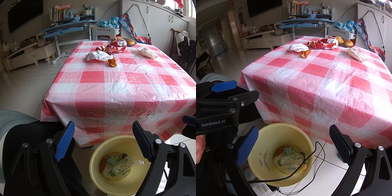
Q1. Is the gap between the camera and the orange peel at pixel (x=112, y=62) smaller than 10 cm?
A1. no

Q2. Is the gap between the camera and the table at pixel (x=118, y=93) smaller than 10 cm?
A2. no

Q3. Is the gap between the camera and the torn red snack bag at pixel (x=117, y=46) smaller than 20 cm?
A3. no

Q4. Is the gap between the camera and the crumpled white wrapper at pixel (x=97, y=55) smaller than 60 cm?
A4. yes

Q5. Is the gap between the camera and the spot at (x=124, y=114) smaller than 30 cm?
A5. yes

